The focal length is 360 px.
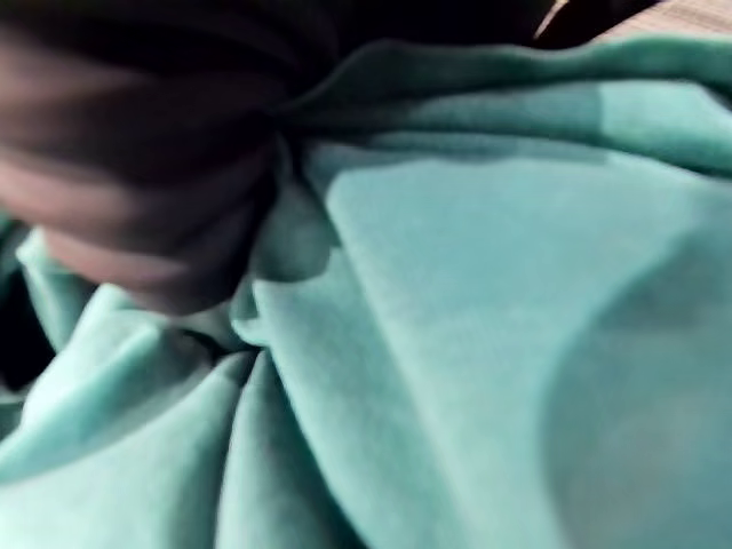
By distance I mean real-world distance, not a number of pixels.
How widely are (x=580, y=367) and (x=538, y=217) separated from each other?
32mm

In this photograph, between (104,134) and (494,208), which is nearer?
(104,134)

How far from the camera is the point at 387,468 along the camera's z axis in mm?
61

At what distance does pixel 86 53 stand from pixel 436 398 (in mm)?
74

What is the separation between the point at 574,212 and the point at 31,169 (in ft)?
0.34

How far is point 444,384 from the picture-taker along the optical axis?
6.4 centimetres

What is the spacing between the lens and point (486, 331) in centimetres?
6.8

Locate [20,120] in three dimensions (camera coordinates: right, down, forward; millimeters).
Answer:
(-50, -26, 52)

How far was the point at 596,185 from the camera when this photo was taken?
7.8cm

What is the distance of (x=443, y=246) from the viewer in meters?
0.07

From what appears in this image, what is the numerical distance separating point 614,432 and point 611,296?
0.03m

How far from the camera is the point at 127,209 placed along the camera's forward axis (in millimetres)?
65

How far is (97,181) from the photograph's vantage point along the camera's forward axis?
61mm

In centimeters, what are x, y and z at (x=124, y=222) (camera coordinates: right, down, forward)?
(-4.3, -1.3, 6.6)

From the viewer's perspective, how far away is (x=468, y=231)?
7.5 centimetres

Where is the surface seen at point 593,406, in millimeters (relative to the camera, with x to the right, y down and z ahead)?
(40, 19, 62)

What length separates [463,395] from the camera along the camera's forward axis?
63 millimetres
